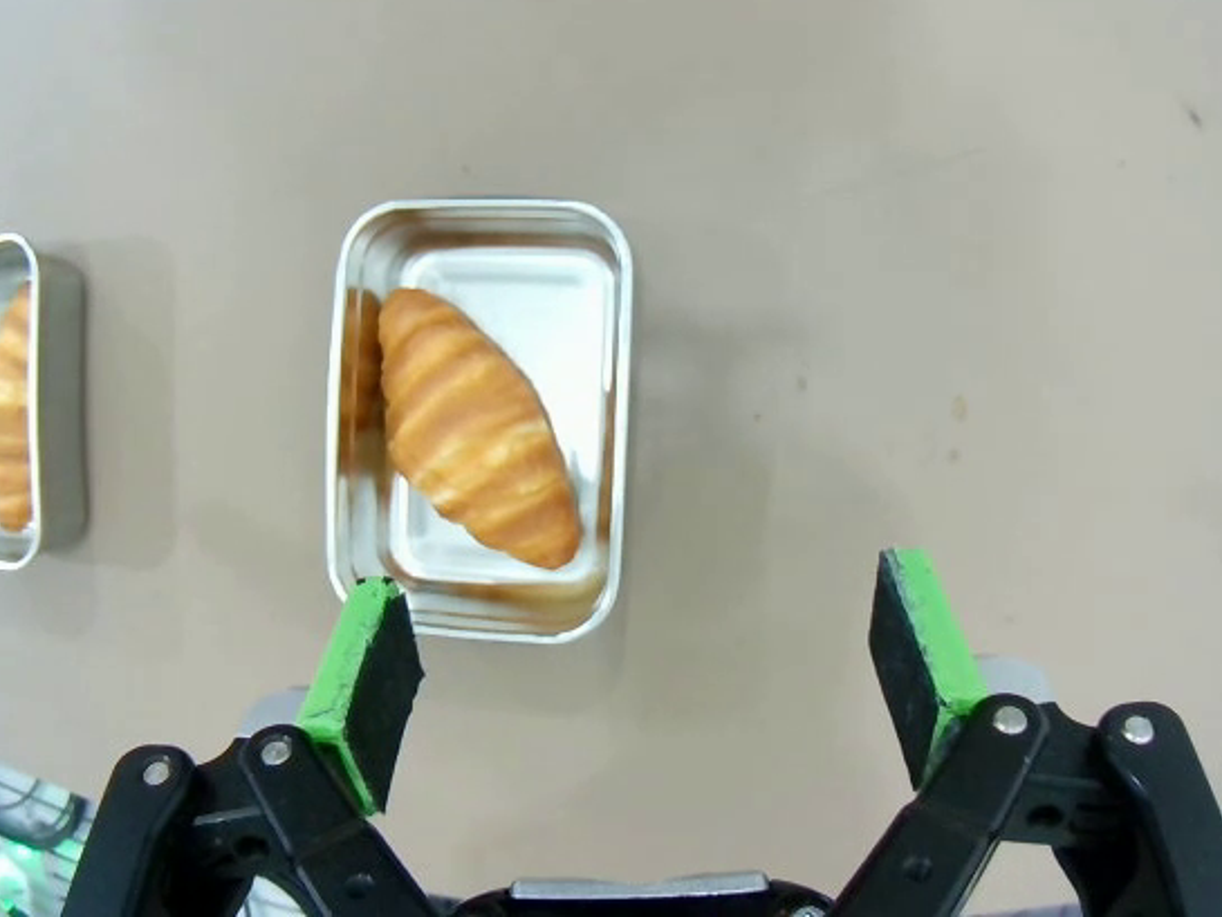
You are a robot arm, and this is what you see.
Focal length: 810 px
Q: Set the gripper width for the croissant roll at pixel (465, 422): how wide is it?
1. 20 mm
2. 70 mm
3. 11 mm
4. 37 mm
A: 2
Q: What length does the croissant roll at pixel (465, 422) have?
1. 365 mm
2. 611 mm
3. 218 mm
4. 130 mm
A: 4
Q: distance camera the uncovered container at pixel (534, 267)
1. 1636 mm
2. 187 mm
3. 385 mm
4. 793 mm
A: 3
